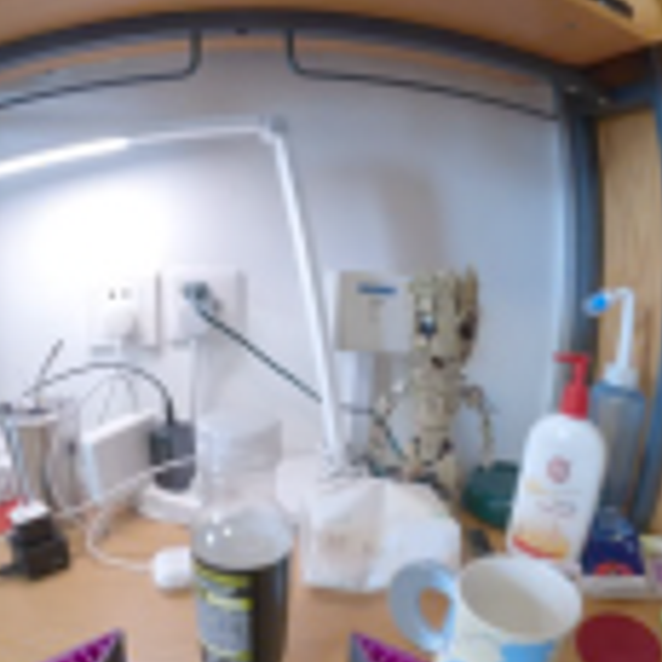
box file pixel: no box file in view
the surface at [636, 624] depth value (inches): 14
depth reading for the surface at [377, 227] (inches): 25
